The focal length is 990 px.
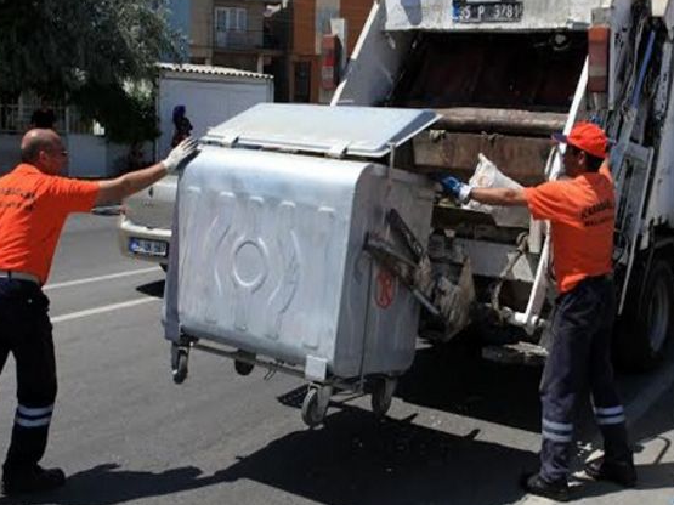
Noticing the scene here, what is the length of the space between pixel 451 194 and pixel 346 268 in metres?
0.87

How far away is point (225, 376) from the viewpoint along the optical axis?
6.81 m

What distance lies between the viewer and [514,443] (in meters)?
5.64

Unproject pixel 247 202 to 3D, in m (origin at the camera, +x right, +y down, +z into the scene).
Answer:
(-0.43, -0.24, 4.75)

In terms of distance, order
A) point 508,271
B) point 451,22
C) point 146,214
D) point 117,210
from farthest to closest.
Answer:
point 117,210 → point 146,214 → point 451,22 → point 508,271

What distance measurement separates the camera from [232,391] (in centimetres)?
647

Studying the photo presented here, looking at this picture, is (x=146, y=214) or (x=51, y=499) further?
(x=146, y=214)

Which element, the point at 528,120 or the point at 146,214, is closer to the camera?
the point at 528,120

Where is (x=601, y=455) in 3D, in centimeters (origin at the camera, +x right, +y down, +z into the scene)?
(144, 110, 540)

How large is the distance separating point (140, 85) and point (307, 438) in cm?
1895

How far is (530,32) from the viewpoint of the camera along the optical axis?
6713mm

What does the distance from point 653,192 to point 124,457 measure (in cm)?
378

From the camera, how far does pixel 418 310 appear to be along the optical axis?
512 cm

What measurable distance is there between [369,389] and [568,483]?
111 centimetres

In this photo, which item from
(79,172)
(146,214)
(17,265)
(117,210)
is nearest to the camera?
(17,265)

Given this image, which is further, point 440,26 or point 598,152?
point 440,26

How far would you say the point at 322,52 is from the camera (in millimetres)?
7542

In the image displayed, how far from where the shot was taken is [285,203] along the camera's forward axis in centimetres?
463

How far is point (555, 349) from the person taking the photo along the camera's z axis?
4919mm

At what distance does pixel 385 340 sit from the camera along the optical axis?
15.9ft

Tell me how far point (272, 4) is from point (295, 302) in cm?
5991

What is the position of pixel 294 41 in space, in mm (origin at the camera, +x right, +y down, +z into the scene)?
(-2668, -13217, 62217)

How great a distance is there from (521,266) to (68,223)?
11.3 meters
